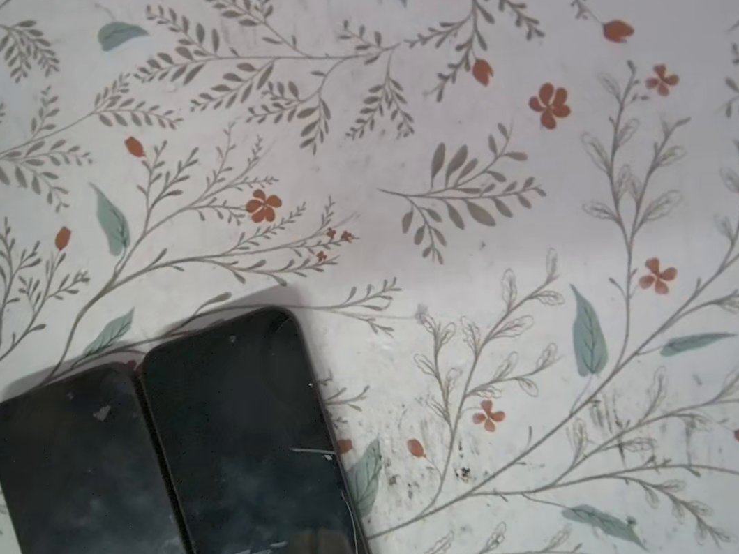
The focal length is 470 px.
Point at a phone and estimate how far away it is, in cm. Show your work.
Position in the image: (232, 385)
Edge pixels: (185, 526), (343, 477)
Size in pixels = √((343 − 185)² + (526 − 477)²) = 165 px
True size ≈ 7.0 cm
Depth = focal length × true size / size in pixels = 470 × 7.0 / 165 = 19.9 cm
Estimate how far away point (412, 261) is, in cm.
20.0
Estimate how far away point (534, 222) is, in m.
0.20
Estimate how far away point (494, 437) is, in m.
0.20
